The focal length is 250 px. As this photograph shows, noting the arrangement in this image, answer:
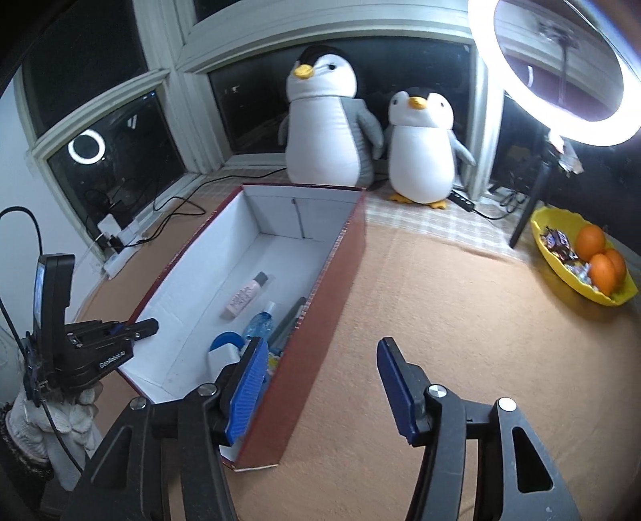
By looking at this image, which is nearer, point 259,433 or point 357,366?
point 259,433

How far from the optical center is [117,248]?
42.6 cm

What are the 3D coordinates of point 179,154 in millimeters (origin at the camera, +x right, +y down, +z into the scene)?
(-434, -379, 597)

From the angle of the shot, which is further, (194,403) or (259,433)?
(259,433)

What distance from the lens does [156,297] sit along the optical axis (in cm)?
24.0

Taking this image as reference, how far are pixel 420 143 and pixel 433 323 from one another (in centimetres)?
27.4

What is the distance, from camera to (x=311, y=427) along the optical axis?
21.8 centimetres

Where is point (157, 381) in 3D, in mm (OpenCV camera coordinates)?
(-213, 133, 248)

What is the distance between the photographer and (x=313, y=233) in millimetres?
376

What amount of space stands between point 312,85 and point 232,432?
0.44m

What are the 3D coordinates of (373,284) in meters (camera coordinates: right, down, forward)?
(0.068, 0.007, 0.320)

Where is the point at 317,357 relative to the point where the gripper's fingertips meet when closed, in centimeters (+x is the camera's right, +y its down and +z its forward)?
(-0.5, 4.2, 10.9)

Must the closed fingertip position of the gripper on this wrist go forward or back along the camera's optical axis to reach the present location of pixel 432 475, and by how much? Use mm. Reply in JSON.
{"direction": "back", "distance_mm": 88}

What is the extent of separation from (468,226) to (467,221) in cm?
1.6

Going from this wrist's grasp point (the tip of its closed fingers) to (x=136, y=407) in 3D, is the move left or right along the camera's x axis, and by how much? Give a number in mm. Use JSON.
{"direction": "left", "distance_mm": 65}

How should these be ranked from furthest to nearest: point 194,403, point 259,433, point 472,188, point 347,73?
point 472,188 > point 347,73 > point 259,433 > point 194,403

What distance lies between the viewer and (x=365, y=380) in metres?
0.24

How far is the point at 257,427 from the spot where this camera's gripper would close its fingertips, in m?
0.08

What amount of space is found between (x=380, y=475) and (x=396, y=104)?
1.617ft

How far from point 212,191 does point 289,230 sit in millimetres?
332

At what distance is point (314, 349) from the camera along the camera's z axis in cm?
22.6

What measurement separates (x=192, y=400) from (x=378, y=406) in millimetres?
205

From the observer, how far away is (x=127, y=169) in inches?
17.98

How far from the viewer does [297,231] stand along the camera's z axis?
38.3cm

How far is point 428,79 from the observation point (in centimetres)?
31.3

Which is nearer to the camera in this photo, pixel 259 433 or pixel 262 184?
pixel 259 433

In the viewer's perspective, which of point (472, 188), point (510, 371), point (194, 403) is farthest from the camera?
point (472, 188)
